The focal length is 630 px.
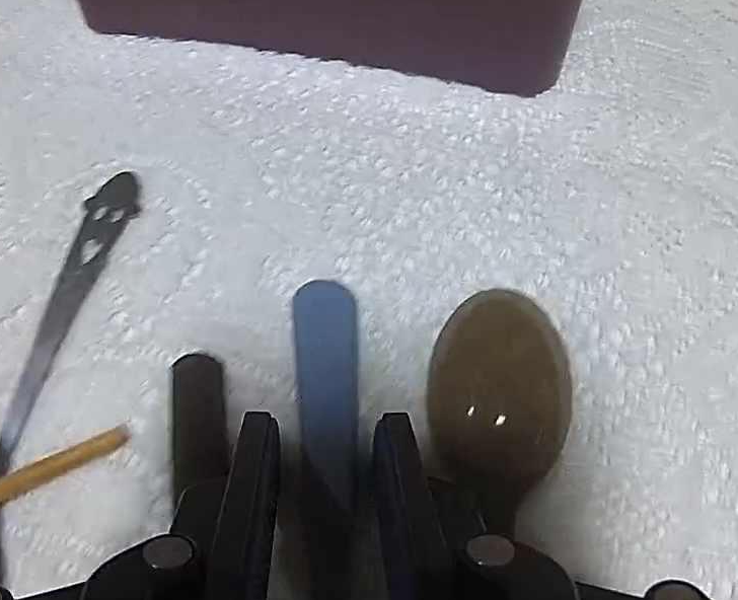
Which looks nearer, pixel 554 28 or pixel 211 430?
pixel 211 430

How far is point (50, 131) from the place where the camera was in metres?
0.176

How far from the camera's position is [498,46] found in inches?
6.72

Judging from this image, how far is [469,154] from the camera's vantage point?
0.171 meters

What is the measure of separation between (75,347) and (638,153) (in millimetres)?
166

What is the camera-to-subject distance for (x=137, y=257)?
0.153 m

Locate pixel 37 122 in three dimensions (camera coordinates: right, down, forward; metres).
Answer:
(-0.109, -0.058, 0.179)

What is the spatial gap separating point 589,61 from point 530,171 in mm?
61

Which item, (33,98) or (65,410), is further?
(33,98)

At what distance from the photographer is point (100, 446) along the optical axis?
0.125 meters

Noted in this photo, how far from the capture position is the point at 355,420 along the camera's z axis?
132 mm

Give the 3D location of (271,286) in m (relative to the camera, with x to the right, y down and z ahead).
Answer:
(-0.023, -0.003, 0.149)

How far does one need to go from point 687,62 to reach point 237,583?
21.9 cm

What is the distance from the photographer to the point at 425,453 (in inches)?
5.06

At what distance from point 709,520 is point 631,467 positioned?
0.024m

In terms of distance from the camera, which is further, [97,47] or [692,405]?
[97,47]

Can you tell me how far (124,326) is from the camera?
14.2 centimetres
